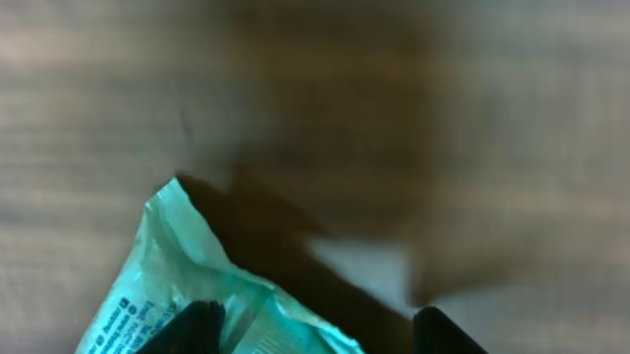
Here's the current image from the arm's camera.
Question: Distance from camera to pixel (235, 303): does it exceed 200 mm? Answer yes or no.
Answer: no

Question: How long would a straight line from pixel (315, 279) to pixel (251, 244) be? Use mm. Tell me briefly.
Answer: 16 mm

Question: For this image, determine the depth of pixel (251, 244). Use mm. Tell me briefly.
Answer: Approximately 102 mm.

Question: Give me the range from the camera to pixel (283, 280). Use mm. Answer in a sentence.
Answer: The depth is 105 mm.

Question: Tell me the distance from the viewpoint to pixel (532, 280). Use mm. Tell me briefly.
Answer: About 102 mm from the camera.

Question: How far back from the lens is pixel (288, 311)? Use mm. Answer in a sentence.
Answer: I'd estimate 98 mm.

